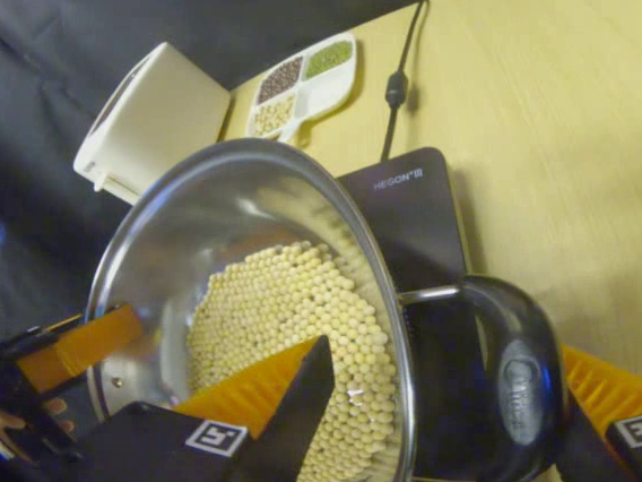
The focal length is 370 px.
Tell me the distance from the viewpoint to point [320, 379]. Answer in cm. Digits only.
14.4
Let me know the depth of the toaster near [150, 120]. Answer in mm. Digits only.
392
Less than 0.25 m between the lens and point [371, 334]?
yes
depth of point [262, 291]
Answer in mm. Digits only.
251
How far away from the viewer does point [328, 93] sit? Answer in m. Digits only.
0.363
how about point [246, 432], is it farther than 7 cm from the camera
yes
